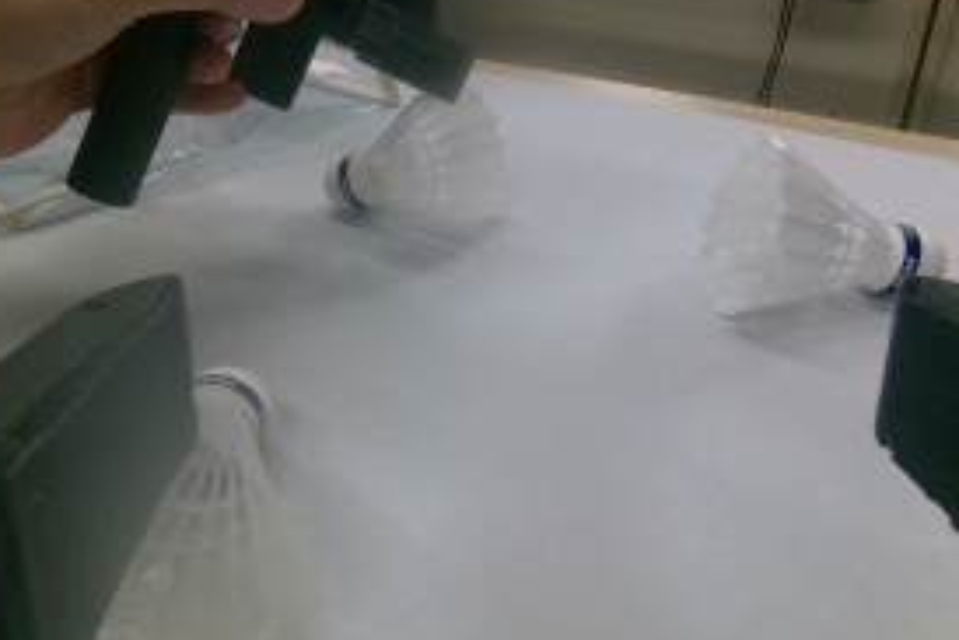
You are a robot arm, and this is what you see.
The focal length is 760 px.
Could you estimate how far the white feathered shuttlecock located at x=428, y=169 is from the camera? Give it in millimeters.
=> around 314 millimeters
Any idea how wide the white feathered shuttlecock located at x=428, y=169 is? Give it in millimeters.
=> around 60 millimeters
